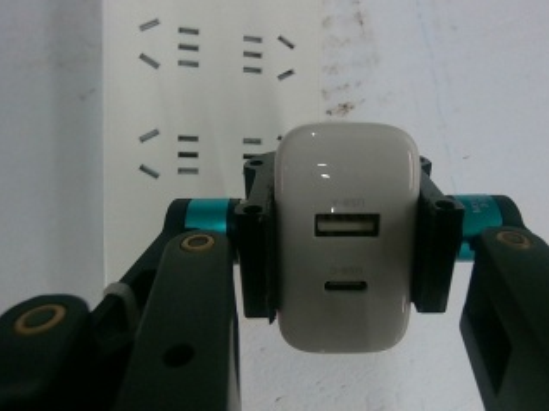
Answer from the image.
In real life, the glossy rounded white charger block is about six centimetres long.
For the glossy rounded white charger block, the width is three centimetres.
